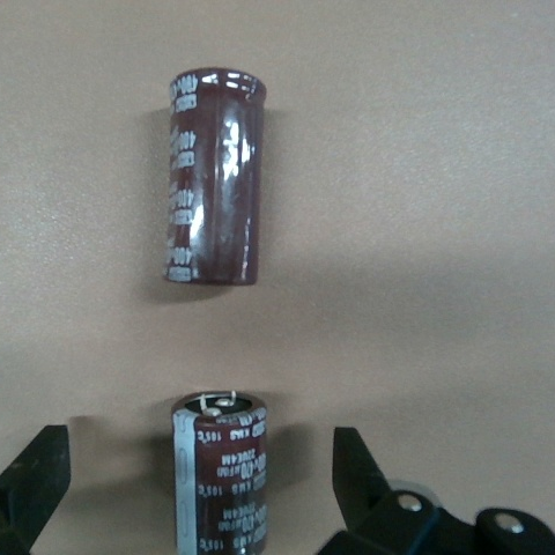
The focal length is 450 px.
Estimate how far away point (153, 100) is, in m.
0.152
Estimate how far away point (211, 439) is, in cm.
12.9
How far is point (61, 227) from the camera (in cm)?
15.2
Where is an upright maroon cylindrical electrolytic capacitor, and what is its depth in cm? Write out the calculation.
Location: (220, 474)
Endpoints: (174, 473), (266, 472)
Apparent size = sqrt((266 - 174)**2 + (473 - 472)**2) = 92 px
Actual size ~ 2.8 cm
Depth = focal length * actual size / apparent size = 450 * 2.8 / 92 = 13.7 cm
